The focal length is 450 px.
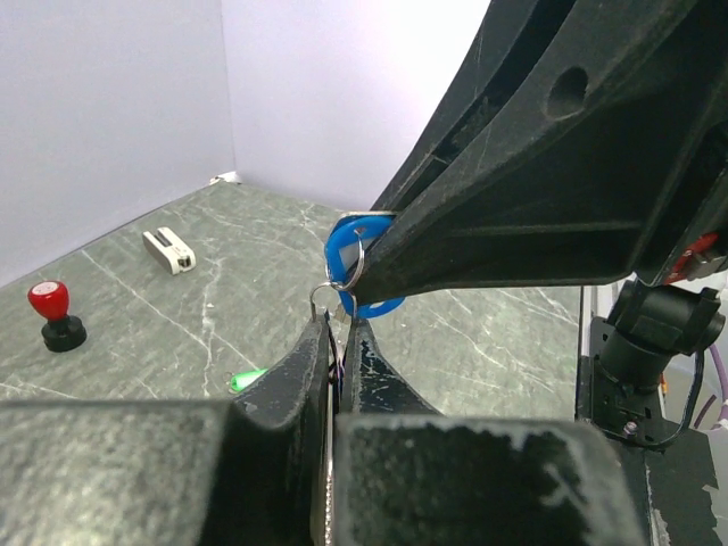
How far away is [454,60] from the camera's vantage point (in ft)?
2.239

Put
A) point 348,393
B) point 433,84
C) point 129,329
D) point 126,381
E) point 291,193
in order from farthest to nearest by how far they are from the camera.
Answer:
point 291,193 → point 433,84 → point 129,329 → point 126,381 → point 348,393

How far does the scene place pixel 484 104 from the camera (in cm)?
10.4

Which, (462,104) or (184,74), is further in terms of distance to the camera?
(184,74)

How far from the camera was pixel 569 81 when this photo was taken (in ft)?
0.272

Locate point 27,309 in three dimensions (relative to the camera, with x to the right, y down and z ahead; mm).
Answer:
(-417, 42, 549)

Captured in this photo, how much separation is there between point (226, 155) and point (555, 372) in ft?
2.476

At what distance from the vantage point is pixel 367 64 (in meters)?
0.740

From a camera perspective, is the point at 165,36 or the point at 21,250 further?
the point at 165,36

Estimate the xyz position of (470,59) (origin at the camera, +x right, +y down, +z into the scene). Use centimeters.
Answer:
(2.6, -5.3, 10.8)

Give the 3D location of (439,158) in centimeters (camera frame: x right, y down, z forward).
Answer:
(2.0, -3.0, 11.4)

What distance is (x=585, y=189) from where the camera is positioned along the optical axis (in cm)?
11.0

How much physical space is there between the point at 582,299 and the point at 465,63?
2.021ft

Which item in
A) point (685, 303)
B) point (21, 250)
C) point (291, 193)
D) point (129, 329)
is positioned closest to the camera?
point (685, 303)

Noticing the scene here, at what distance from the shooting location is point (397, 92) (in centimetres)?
74.2

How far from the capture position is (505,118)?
9.4 centimetres

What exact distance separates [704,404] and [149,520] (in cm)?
61.0

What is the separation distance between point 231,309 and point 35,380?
0.711 ft

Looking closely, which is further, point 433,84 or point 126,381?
point 433,84

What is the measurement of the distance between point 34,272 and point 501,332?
0.640m

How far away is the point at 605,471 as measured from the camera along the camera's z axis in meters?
0.034

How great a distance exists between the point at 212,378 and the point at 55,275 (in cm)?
31.5

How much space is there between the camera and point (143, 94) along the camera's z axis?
2.345 feet
